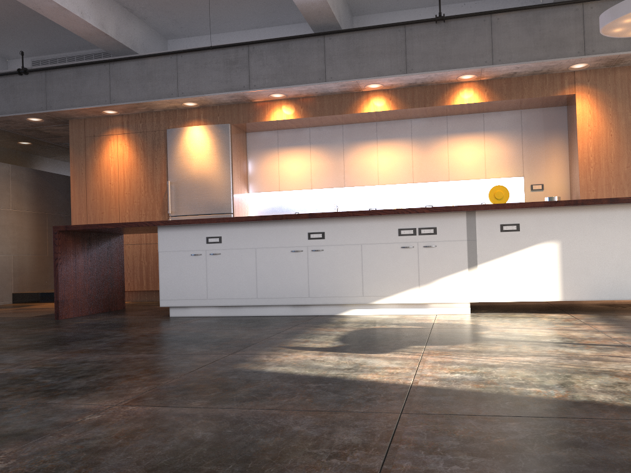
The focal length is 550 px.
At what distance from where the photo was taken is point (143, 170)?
806cm

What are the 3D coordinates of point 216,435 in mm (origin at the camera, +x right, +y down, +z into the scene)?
(-305, 621, 1719)

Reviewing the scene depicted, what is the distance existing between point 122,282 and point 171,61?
2983 mm

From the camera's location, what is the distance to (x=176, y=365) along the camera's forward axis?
2.94m

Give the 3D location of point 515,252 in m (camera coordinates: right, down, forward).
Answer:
(1.74, 0.14, 4.74)

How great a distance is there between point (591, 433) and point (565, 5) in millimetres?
5988

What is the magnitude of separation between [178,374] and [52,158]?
844cm

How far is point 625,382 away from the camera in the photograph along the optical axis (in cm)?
216

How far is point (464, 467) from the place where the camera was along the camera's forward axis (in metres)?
1.37

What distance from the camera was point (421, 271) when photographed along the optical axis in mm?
4941

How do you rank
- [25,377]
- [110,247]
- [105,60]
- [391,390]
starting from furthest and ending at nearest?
[105,60] → [110,247] → [25,377] → [391,390]

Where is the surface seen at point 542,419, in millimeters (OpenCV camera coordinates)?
(730, 589, 1739)

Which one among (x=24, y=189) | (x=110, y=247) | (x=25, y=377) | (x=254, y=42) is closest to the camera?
(x=25, y=377)

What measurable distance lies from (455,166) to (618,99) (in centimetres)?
209

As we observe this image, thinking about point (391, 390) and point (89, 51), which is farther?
point (89, 51)

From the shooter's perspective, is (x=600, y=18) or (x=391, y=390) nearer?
(x=391, y=390)

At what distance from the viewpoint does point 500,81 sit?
6.84 metres

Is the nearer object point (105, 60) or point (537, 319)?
point (537, 319)

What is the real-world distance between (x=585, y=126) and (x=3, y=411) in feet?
21.6

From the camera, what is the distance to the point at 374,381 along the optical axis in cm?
238

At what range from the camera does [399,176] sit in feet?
25.2

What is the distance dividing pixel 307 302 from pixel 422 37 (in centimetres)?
359

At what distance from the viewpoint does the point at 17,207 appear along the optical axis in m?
8.83
